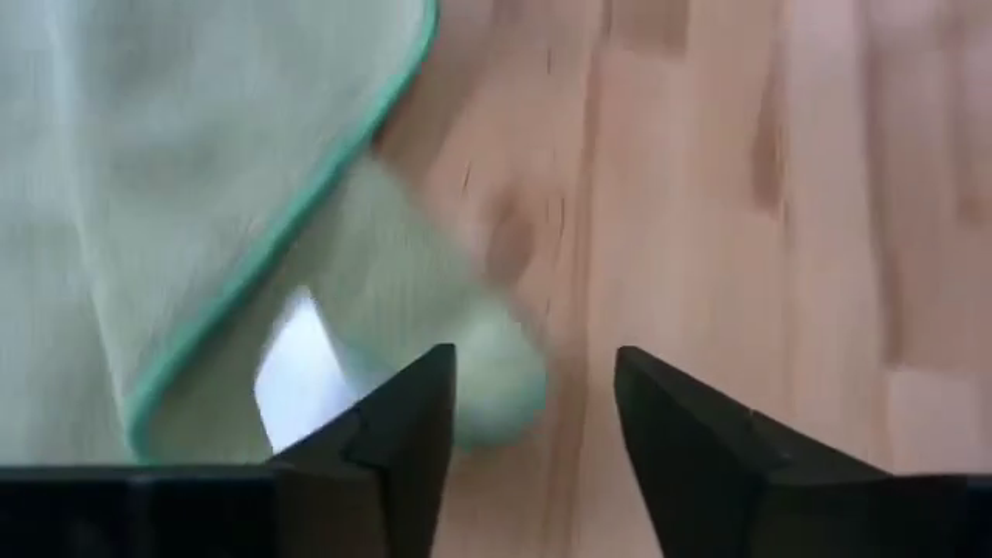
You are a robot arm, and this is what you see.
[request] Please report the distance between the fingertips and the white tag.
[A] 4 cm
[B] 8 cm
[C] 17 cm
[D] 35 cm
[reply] B
